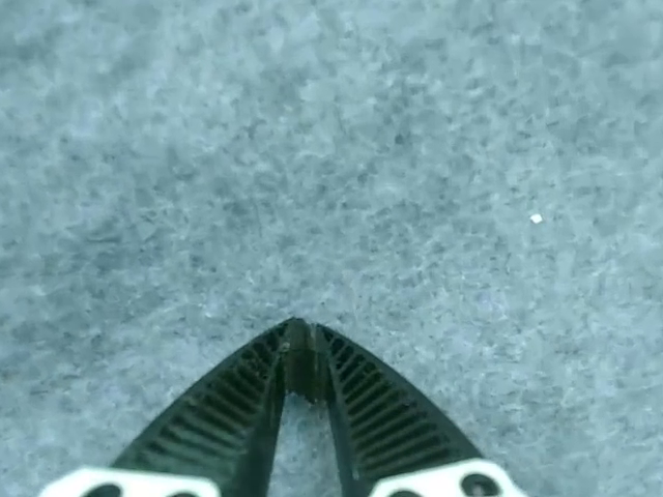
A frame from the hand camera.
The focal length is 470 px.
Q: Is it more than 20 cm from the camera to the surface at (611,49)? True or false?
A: False.
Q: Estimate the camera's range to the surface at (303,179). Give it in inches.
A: Roughly 4.4 in.
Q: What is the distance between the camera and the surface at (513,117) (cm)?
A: Roughly 11.0 cm.
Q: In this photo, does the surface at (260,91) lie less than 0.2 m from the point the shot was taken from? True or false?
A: True.
